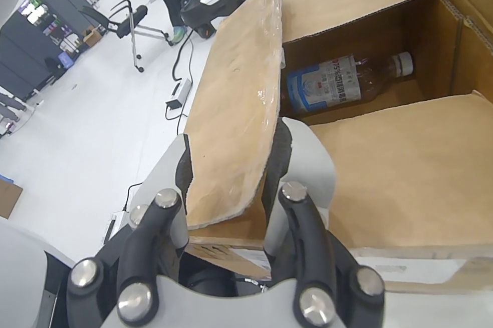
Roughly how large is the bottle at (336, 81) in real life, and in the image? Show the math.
Physical size: about 15.9 cm
Edges: (287, 90), (413, 69)
Size in the image = sqrt((413 - 287)^2 + (90 - 69)^2) = 128 px
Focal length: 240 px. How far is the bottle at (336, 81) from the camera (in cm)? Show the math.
Distance from the camera = focal length * physical size / size in the image = 240 * 15.9 / 128 = 29.8 cm
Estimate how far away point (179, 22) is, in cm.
253.9
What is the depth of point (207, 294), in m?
0.617
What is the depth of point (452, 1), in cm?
18.6
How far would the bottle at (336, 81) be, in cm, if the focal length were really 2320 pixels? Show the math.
Distance from the camera = focal length * physical size / size in the image = 2320 * 15.9 / 128 = 288.2 cm
